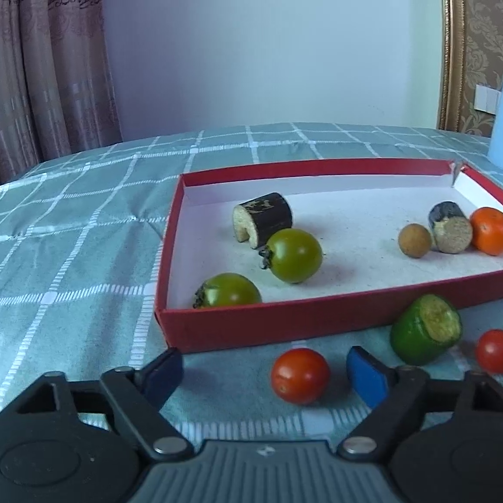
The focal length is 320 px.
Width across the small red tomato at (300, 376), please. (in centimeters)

2.6 cm

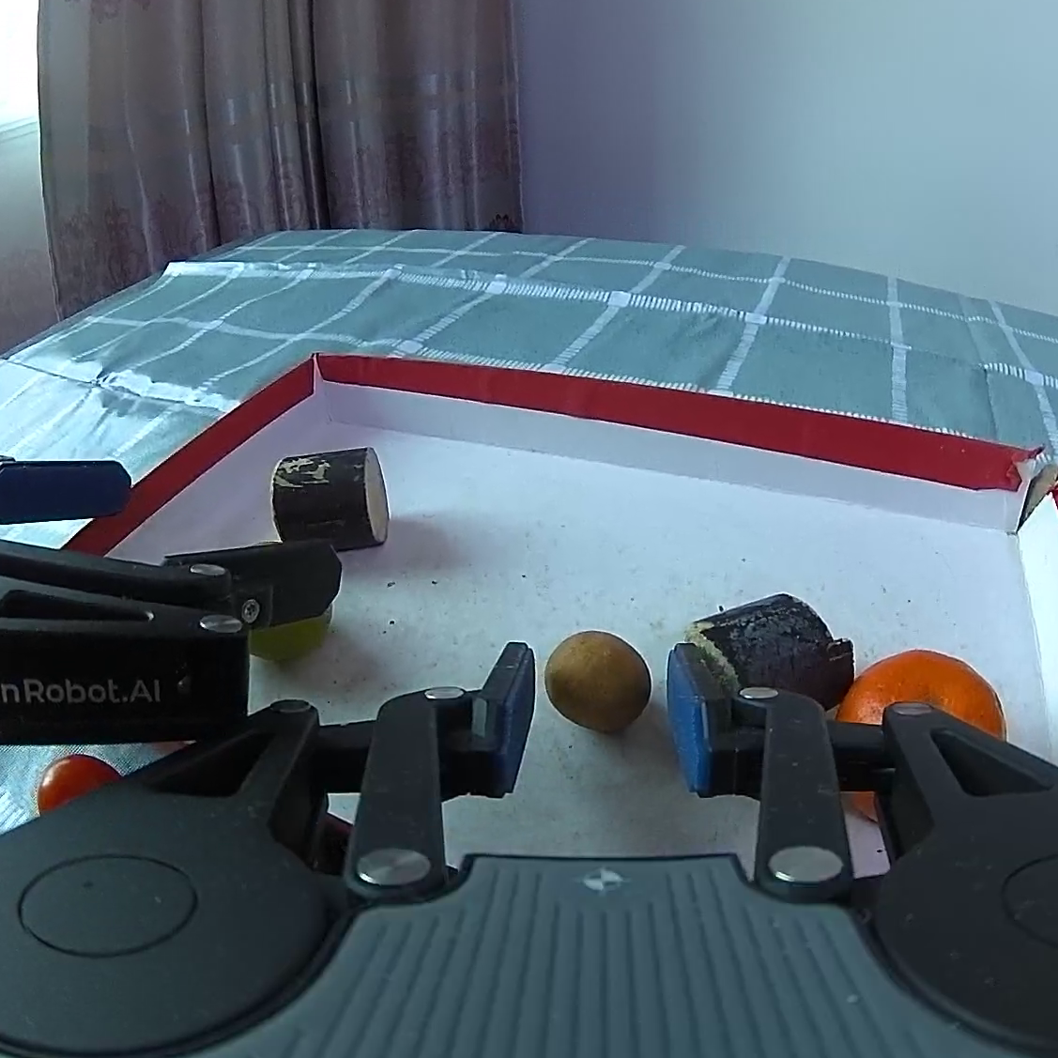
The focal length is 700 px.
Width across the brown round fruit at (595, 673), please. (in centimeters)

2.7 cm

